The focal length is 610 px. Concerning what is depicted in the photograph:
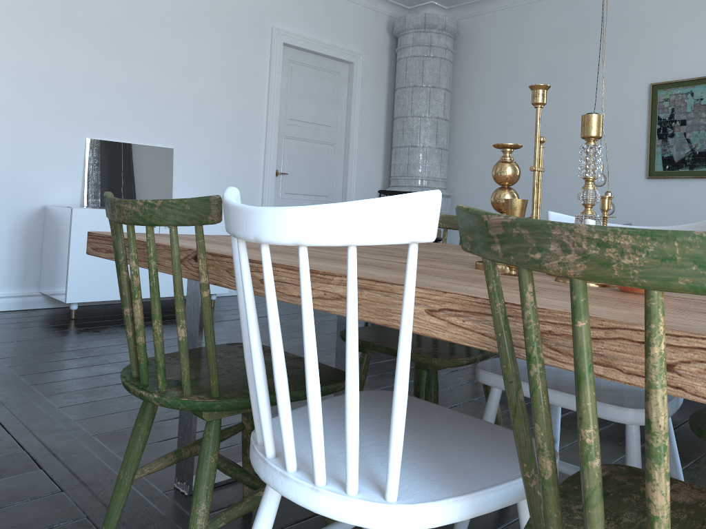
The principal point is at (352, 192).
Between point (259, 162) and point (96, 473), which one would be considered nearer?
point (96, 473)

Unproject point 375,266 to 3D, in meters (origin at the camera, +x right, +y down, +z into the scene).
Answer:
(0.04, 0.13, 1.08)

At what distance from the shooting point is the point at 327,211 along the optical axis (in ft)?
2.43

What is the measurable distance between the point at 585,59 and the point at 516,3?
1029mm

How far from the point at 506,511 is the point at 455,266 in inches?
35.6

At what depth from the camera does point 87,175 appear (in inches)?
176

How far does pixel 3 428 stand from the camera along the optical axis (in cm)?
209

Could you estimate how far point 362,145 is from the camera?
6.47 m

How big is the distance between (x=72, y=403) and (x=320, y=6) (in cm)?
460

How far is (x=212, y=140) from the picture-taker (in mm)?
5218

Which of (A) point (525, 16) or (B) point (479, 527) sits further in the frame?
(A) point (525, 16)

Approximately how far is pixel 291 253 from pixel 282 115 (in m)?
4.63

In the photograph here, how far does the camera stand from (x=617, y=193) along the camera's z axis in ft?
17.5

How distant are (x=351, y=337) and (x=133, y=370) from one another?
2.29ft

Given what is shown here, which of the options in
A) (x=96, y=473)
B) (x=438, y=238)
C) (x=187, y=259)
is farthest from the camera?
(x=438, y=238)

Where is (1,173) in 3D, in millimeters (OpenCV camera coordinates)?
(-2380, -124, 4113)

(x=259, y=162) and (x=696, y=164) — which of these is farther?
(x=259, y=162)

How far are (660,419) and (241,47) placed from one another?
528cm

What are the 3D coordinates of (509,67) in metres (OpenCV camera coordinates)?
(1.60, -1.27, 6.22)

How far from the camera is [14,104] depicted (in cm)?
416

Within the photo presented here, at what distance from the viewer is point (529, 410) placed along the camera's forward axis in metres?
2.59

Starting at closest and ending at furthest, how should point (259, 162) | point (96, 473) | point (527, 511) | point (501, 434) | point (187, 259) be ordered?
point (527, 511), point (501, 434), point (187, 259), point (96, 473), point (259, 162)

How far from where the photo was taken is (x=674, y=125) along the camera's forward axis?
503 centimetres
